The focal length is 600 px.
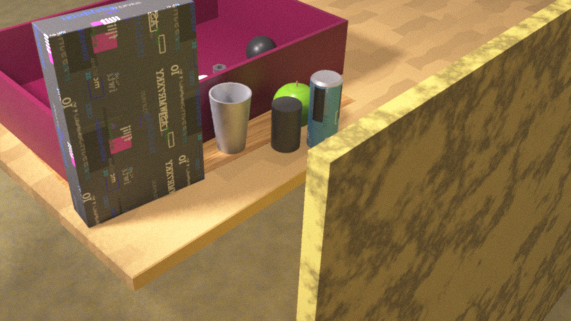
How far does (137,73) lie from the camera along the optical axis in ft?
2.59

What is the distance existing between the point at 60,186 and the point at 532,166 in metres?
0.70

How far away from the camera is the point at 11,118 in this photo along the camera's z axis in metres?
1.02

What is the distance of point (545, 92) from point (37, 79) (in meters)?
0.94

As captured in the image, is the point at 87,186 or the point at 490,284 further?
the point at 490,284

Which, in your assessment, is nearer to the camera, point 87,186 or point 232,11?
point 87,186

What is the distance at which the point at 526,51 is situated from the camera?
0.60 m

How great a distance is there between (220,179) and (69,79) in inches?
12.31

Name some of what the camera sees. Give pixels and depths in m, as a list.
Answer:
- cylinder (286, 124): 0.997 m
- box (124, 102): 0.800 m
- cup (231, 116): 0.970 m
- can (324, 106): 0.983 m

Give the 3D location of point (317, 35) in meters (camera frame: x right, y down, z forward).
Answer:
(0.061, -0.238, 1.147)

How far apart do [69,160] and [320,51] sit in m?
0.55

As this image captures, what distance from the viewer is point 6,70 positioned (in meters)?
1.15

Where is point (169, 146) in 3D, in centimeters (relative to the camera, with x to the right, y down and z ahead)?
(-17.0, -2.1, 88.6)

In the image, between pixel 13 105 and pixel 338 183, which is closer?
pixel 338 183

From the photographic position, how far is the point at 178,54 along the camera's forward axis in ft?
2.68

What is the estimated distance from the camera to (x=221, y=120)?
98.0 cm

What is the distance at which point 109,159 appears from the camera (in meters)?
0.83

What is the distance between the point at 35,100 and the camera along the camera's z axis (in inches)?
35.98
